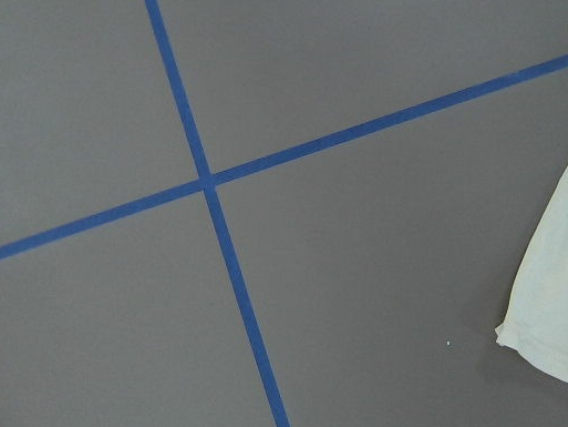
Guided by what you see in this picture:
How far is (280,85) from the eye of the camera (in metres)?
0.42

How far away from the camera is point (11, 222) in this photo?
424mm

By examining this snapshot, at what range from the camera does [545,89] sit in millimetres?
411

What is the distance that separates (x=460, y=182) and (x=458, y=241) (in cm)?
4.7

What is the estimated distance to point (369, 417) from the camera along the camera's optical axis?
394mm

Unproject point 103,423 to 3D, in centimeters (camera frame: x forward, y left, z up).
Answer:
(40.5, 13.9, -16.1)

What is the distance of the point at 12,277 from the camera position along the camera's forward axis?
16.50 inches

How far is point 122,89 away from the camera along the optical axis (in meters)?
0.43

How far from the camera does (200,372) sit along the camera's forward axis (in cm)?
40.5

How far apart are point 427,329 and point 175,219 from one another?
0.714ft

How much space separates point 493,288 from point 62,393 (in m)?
0.34

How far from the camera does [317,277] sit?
40.7cm

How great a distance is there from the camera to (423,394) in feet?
1.29

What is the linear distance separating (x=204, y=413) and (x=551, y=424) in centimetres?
26.6

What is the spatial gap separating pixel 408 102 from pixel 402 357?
20.3 centimetres

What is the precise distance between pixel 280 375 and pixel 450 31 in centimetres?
31.0

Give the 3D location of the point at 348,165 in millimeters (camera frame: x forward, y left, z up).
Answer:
(414, -52, 39)

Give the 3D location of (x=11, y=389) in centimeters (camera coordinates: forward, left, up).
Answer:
(41.1, 21.2, -13.7)
